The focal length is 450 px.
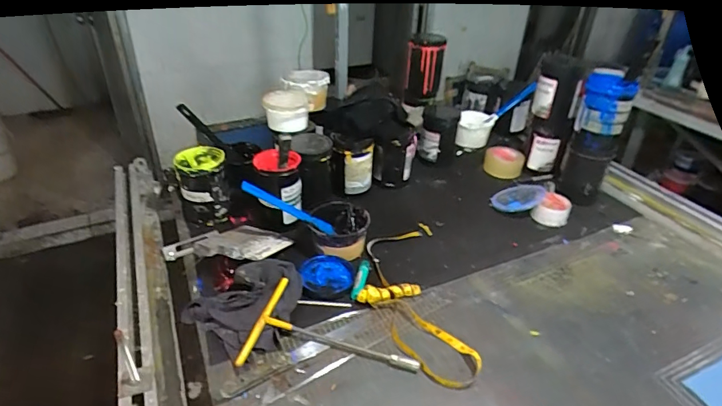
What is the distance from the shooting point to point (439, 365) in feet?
2.418

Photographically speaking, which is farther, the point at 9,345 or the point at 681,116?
the point at 681,116

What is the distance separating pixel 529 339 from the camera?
0.780 m

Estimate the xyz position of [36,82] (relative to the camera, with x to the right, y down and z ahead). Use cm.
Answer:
(-161.5, -60.0, 222.5)

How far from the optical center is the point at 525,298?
2.852 feet

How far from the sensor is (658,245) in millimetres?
1003

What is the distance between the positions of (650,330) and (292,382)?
0.645 metres

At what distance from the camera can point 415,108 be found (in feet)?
4.196

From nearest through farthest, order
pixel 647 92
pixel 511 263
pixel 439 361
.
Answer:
pixel 439 361 → pixel 511 263 → pixel 647 92

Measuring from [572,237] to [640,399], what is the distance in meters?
0.410

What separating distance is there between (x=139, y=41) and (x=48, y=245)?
952 mm

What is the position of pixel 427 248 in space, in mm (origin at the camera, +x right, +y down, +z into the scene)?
(146, 101, 988)

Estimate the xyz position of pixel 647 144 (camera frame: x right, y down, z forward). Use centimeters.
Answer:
(133.4, -27.3, 207.6)

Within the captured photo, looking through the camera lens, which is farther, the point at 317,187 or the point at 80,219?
the point at 80,219

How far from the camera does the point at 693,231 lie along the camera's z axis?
1.044 m

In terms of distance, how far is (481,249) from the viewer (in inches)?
39.51

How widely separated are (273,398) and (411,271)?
396mm

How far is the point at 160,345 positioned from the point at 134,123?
1441mm

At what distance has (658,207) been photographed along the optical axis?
1120mm

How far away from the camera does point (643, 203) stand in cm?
113.1

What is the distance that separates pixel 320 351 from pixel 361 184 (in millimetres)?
478

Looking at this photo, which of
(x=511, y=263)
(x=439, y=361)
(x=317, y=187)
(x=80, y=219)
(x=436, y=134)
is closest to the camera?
(x=439, y=361)

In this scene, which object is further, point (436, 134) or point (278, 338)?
point (436, 134)
